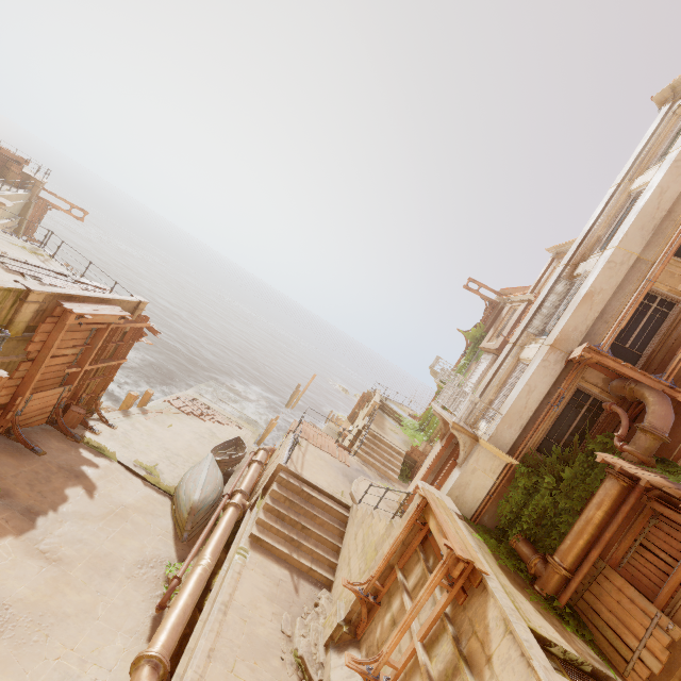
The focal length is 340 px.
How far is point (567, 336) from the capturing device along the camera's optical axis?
11242 millimetres

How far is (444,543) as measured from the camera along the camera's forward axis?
5.79m

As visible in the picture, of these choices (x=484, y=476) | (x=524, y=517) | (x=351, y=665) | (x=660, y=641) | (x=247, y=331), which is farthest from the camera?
(x=247, y=331)

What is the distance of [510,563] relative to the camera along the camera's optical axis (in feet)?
31.3

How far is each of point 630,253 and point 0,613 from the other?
60.3ft

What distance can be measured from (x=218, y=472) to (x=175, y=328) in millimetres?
37923

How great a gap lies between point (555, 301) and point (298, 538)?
505 inches

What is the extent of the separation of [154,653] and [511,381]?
1259cm

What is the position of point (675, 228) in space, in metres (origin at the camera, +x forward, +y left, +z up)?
(10.90, -10.71, 3.59)

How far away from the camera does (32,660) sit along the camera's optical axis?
6227mm

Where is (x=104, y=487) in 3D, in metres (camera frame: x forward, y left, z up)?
(11.01, 7.62, -4.76)

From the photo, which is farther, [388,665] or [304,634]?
[304,634]

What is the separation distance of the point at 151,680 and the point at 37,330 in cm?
913

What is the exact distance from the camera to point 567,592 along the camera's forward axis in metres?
8.45

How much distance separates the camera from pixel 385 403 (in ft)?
96.9

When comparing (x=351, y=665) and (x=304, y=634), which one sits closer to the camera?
(x=351, y=665)

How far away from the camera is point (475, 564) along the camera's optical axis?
18.6ft

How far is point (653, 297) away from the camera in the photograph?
11.1m

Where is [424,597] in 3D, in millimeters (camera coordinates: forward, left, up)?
(5805, -1424, -4381)

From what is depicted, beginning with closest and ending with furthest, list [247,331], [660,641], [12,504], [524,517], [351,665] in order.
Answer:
[351,665] → [660,641] → [12,504] → [524,517] → [247,331]

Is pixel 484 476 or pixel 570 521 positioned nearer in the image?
pixel 570 521

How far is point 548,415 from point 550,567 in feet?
13.8

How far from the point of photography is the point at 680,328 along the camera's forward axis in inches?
409
